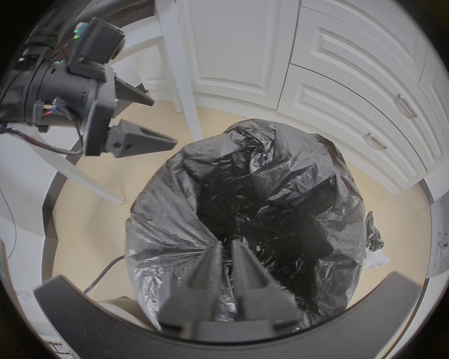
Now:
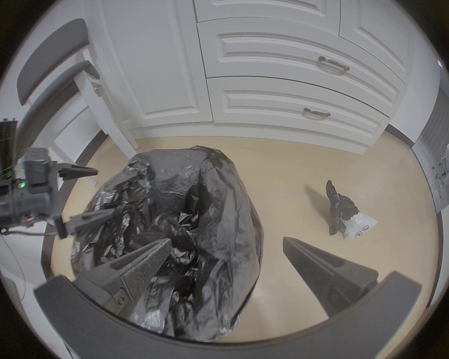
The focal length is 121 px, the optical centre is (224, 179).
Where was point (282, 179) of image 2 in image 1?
hidden
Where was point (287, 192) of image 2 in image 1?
hidden
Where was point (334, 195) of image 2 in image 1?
[370, 226]
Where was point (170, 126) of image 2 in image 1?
[225, 99]
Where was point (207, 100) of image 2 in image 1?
[280, 86]
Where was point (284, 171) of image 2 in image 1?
hidden
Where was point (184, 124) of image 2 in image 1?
[242, 102]
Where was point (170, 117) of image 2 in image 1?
[229, 89]
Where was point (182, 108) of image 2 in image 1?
[248, 84]
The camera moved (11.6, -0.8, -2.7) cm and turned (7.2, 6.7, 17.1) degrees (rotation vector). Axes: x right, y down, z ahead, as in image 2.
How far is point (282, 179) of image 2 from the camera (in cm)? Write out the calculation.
Same point in image 1: hidden, so can't triangulate
Depth ≈ 40.1 cm
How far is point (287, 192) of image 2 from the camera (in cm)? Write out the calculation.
Same point in image 1: hidden, so can't triangulate
Depth ≈ 37.2 cm
